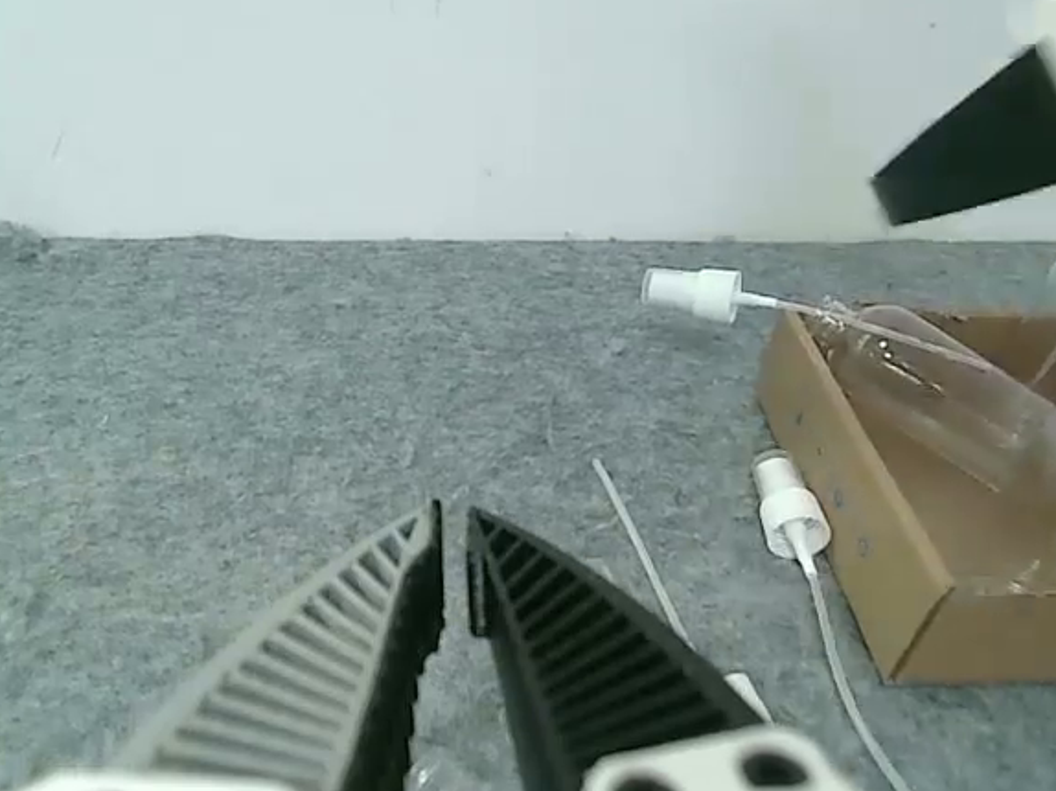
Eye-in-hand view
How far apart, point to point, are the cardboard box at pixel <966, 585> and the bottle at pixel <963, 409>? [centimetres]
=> 17.5
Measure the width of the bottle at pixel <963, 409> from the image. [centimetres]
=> 4.7
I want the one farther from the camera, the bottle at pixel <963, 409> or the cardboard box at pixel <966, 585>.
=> bottle
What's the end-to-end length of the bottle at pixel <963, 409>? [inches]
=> 4.6
